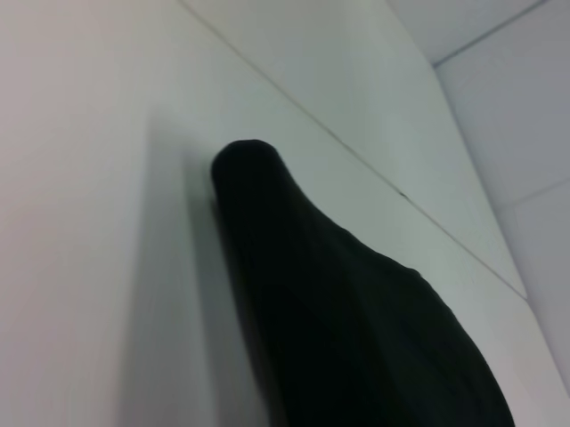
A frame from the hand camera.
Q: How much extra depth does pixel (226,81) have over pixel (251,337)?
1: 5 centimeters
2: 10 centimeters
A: 2
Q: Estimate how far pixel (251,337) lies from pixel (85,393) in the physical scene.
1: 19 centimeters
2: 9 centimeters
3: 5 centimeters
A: 2
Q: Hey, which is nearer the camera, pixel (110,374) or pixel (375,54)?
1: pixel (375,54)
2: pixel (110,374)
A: 2
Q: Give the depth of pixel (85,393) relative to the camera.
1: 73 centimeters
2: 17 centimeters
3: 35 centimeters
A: 2
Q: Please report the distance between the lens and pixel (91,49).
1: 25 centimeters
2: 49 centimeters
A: 1
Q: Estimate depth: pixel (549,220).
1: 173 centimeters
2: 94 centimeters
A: 2
